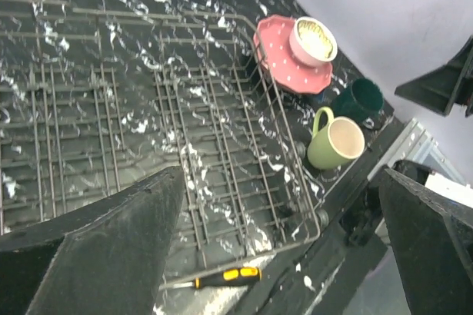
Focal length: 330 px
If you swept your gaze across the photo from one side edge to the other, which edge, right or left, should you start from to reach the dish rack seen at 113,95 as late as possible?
right
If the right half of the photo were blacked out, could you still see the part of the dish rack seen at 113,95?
yes
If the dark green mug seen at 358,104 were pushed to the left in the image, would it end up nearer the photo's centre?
yes
